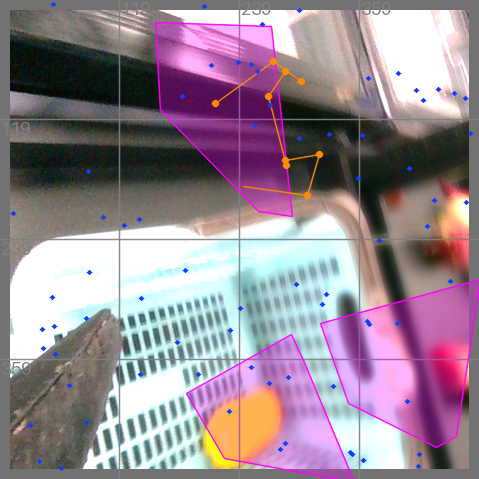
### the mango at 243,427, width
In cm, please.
6.4

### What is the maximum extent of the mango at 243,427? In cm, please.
10.4

